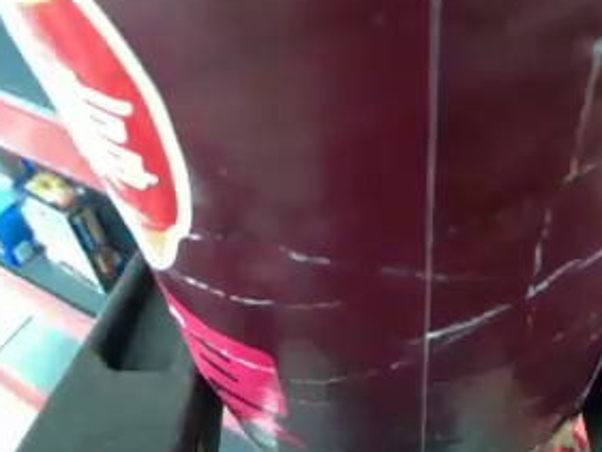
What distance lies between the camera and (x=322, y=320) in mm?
66

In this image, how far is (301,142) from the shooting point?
0.162 ft

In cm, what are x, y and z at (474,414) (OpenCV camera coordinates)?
(2.0, 2.2, 8.1)

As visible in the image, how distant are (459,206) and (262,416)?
1.80 inches

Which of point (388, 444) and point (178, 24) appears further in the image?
point (388, 444)

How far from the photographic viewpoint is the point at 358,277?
0.060m

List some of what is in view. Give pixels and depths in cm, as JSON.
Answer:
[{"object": "held chip can", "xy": [410, 76], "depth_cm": 4.5}]

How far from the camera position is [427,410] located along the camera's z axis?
0.257ft

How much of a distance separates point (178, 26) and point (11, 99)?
548 millimetres

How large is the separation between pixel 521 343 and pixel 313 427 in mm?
27

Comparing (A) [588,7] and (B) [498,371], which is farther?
(B) [498,371]

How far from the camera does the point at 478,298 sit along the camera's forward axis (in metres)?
0.064

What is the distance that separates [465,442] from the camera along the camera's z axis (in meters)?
0.086

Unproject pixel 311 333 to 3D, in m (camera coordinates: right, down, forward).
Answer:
(0.001, 0.010, 0.068)

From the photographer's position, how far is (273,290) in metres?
0.064

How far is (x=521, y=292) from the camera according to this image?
65mm
